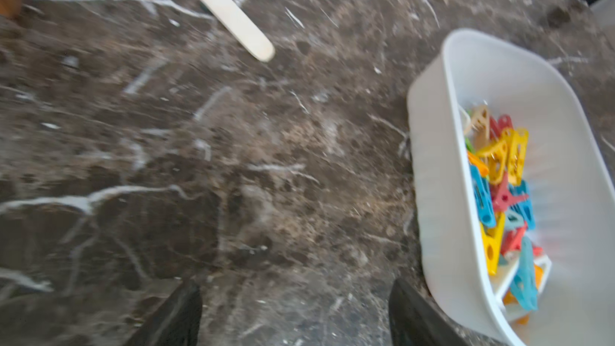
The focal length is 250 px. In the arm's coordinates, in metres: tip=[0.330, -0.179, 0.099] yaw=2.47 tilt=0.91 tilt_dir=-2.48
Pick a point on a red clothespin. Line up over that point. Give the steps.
Red clothespin: pixel (504, 199)
Where the gripper would land: (255, 280)
Gap right in the picture ≈ 0.225 m
Gap up in the picture ≈ 0.060 m
Picture right, in the arm's axes = (cos(yaw), sin(yaw)) = (cos(2.47), sin(2.47)) = (-0.783, 0.622)
Picture up, in the arm's axes = (-sin(yaw), cos(yaw)) = (-0.622, -0.783)
Move = gap right × picture right + gap up × picture up = 0.225 × (-0.783, 0.622) + 0.060 × (-0.622, -0.783) = (-0.213, 0.093) m
Goal = tip + move = (0.330, -0.179) + (-0.213, 0.093) = (0.117, -0.086) m
Distance to move = √((-0.213)² + 0.093²) = 0.232 m
Lined up already (within 0.02 m)? 0.232 ≥ 0.02, so no
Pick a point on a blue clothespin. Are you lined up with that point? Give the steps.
Blue clothespin: pixel (482, 190)
Where the gripper would land: (255, 280)
Gap right in the picture ≈ 0.188 m
Gap up in the picture ≈ 0.064 m
Picture right, in the arm's axes = (cos(yaw), sin(yaw)) = (cos(2.47), sin(2.47)) = (-0.783, 0.622)
Picture up, in the arm's axes = (-sin(yaw), cos(yaw)) = (-0.622, -0.783)
Move = gap right × picture right + gap up × picture up = 0.188 × (-0.783, 0.622) + 0.064 × (-0.622, -0.783) = (-0.187, 0.067) m
Goal = tip + move = (0.330, -0.179) + (-0.187, 0.067) = (0.143, -0.112) m
Distance to move = √((-0.187)² + 0.067²) = 0.199 m
Lined up (within 0.02 m)? 0.199 ≥ 0.02, so no
